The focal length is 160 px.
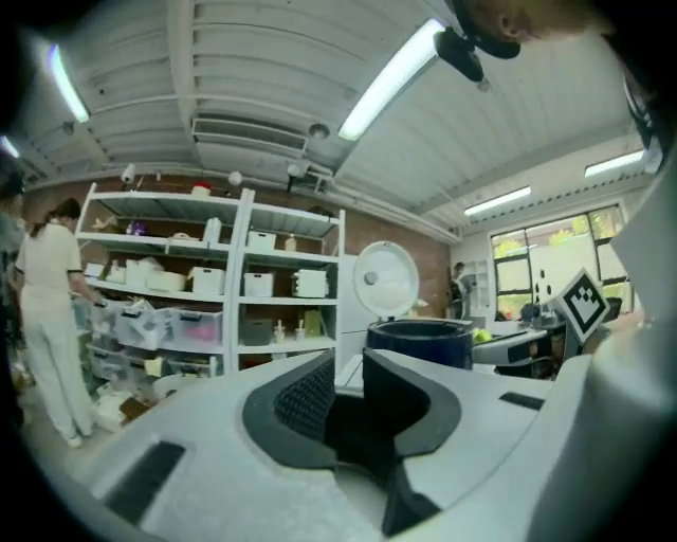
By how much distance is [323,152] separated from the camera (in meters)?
1.824

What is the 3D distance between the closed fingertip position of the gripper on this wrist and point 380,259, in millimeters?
467

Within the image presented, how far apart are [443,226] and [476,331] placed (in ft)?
14.160

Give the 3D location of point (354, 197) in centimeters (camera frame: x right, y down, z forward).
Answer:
(16.5, -111.7, 229.8)

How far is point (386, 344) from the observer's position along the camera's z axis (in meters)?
0.306

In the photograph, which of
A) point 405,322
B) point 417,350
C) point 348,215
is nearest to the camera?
point 417,350

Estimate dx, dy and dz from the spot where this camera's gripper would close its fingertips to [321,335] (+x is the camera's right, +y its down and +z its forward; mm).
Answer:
(-263, 659, 1589)

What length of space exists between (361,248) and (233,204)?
1888 millimetres

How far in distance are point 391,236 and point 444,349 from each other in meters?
2.937

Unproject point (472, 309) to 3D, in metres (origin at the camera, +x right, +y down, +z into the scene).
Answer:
(3.170, 0.957, 3.286)

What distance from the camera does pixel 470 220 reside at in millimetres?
3406

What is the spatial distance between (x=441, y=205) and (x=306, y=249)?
255.7cm

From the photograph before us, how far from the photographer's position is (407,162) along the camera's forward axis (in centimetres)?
192.0

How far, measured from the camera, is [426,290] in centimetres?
335.0

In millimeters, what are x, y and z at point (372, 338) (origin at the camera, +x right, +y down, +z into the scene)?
(66, 154, 347)

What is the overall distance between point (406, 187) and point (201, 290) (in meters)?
3.117

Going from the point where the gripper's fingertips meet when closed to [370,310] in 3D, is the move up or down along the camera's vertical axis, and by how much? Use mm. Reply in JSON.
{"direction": "down", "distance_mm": 71}

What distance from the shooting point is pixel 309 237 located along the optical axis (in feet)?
6.971

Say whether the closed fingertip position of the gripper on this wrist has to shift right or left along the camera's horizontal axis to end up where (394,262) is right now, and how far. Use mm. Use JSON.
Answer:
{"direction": "right", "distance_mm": 175}

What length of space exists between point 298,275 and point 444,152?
7.833 ft

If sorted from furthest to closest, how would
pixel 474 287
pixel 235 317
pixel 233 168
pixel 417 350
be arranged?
pixel 474 287, pixel 233 168, pixel 235 317, pixel 417 350

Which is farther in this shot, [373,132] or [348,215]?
[348,215]

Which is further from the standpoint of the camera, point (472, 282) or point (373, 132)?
point (472, 282)

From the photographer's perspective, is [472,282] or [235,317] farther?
[472,282]

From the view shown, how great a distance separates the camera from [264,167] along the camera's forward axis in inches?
64.55

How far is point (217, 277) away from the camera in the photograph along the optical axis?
1116 millimetres

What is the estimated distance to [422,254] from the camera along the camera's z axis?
134.41 inches
